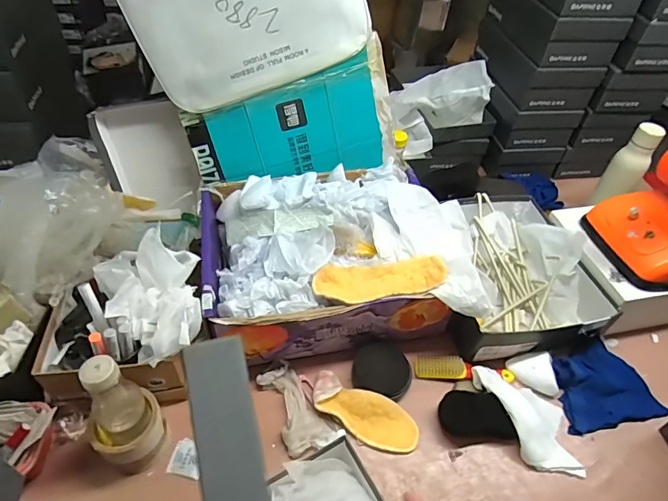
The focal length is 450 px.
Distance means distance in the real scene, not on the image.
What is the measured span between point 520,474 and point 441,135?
0.691m

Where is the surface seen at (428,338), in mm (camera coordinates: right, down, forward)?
(161, 151, 767)

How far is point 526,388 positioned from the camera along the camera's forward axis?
2.358ft

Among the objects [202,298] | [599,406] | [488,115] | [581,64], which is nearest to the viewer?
[202,298]

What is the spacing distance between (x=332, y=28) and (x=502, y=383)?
0.622 meters

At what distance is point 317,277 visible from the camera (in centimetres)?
67.5

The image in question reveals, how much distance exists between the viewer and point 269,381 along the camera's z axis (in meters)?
0.703

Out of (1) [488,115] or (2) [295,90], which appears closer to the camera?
(2) [295,90]

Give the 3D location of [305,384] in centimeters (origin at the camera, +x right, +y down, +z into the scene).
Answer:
(-4.5, 21.3, 71.3)

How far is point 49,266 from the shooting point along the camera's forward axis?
68.3 cm

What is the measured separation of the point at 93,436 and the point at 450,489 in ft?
1.590

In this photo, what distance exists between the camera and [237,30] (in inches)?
27.26

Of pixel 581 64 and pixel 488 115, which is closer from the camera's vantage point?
pixel 581 64

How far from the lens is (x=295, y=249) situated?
27.16 inches

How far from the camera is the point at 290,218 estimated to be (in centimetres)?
75.2

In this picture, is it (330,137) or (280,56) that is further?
(330,137)

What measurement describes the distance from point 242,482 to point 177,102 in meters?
0.625

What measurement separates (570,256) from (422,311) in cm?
30.5

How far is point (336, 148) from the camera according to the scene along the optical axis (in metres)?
0.829

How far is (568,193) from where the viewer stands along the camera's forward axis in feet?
3.990

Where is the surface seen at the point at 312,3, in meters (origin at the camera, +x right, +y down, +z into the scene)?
(-0.033, -0.384, 0.698)

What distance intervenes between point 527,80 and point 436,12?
1.748 metres

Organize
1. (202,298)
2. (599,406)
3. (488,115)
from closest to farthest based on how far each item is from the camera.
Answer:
1. (202,298)
2. (599,406)
3. (488,115)
